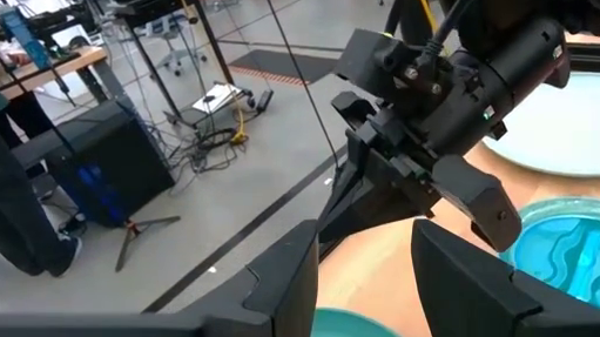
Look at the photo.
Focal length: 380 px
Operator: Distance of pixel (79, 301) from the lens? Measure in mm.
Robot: 1994 mm
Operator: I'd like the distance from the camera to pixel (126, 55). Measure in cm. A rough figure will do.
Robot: 420 cm
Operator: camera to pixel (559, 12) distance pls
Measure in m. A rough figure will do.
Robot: 0.23 m
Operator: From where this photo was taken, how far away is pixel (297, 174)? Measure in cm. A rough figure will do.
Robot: 230 cm
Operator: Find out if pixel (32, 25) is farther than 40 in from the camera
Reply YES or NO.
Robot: YES
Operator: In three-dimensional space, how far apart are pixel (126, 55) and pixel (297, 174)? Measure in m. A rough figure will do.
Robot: 2.91 m
